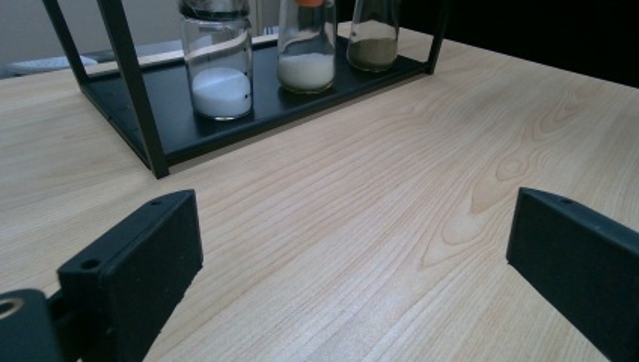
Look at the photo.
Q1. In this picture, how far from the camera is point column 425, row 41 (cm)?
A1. ~62 cm

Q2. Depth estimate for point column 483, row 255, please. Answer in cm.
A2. ~21 cm

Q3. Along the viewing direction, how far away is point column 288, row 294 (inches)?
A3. ~7 in

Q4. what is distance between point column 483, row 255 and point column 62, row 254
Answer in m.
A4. ~0.25 m

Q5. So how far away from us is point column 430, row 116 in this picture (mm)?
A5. ~373 mm

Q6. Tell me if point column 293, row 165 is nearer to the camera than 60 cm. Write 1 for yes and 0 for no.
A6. 1

